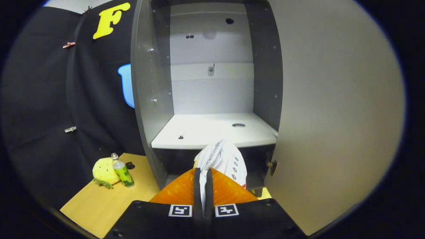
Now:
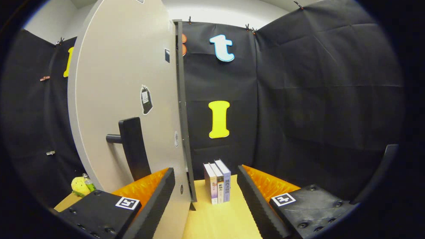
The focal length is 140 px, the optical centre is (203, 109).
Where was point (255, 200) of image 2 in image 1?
on the gripper
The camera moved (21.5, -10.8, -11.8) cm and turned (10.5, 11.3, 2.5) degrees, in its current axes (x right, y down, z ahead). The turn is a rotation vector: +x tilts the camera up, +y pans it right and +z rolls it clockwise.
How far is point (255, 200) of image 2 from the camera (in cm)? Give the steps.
Match in image 1: it moves with the camera, so can't triangulate
Depth by eye ≈ 8.0 cm
